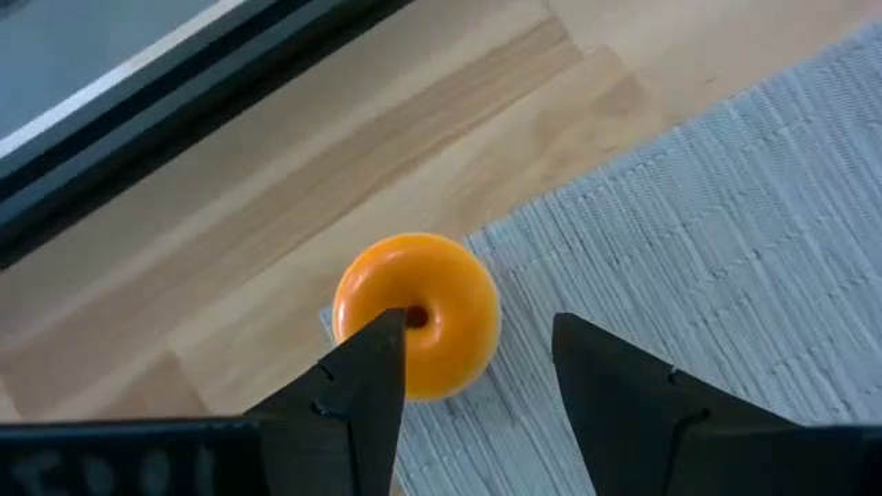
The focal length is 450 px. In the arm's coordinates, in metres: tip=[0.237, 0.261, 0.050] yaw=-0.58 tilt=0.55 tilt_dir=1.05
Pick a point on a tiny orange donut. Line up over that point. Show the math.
Tiny orange donut: pixel (429, 310)
Spot straight below the gripper: (482, 332)
Error right in the image ≈ -0.015 m
Error up in the image ≈ 0.007 m
Image right, in the arm's axes = (cos(yaw), sin(yaw)) = (cos(-0.58), sin(-0.58)) = (0.836, -0.548)
Image up, in the arm's axes = (-sin(yaw), cos(yaw)) = (0.548, 0.836)
Move = error right × image right + error up × image up = -0.015 × (0.836, -0.548) + 0.007 × (0.548, 0.836) = (-0.009, 0.014) m
Target = tip + move = (0.237, 0.261) + (-0.009, 0.014) = (0.228, 0.275) m
Distance to move = √((-0.009)² + 0.014²) = 0.017 m
Already lined up (within 0.02 m)? 0.017 < 0.02, so yes
